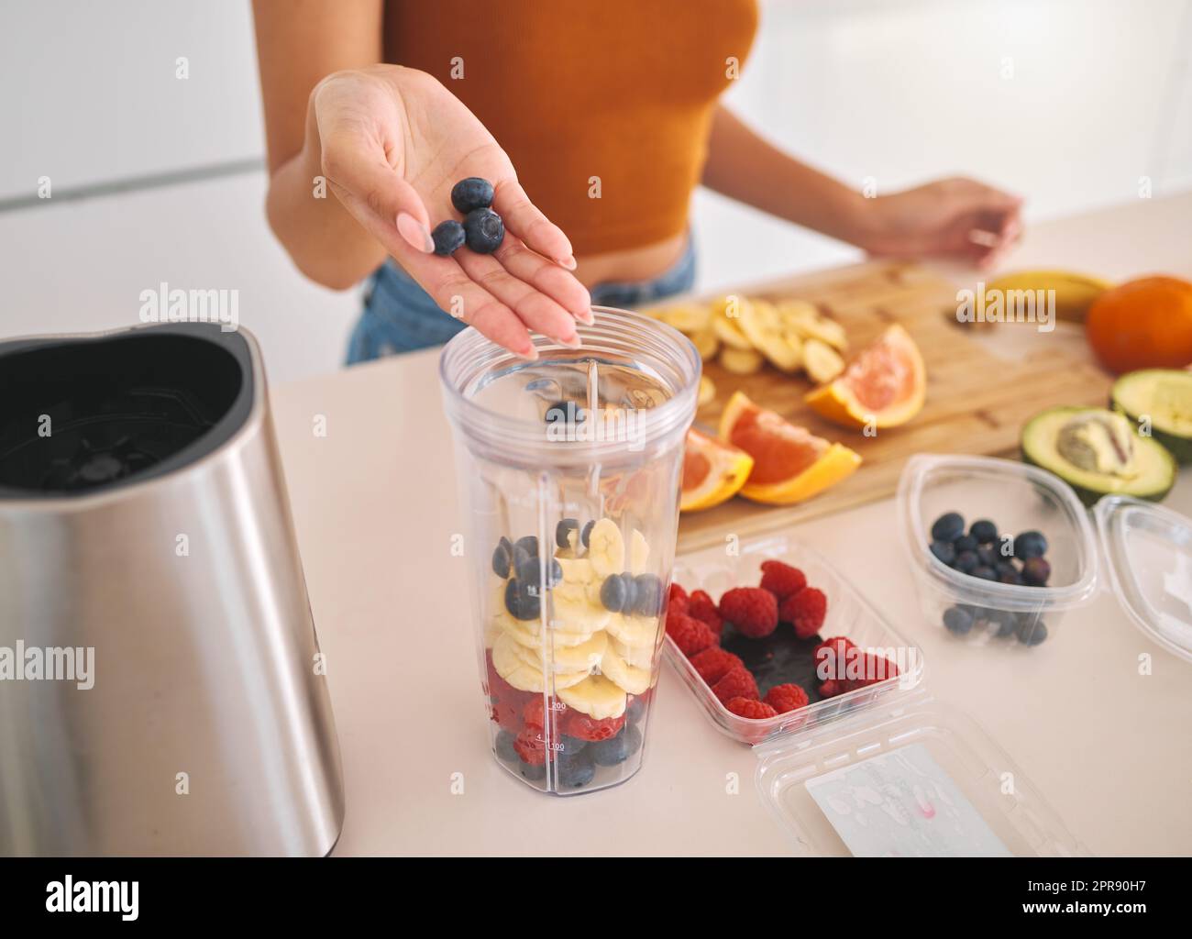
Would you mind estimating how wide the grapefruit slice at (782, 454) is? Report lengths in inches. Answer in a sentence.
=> The real width of the grapefruit slice at (782, 454) is roughly 1.9 in.
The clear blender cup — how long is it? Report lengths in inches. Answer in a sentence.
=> In the real world, the longest dimension of the clear blender cup is about 7.9 in.
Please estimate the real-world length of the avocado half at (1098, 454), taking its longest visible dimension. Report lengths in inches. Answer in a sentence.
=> Taking its longest dimension, the avocado half at (1098, 454) measures about 3.5 in.
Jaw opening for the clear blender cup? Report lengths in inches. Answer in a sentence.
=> The breadth of the clear blender cup is about 3.3 in.
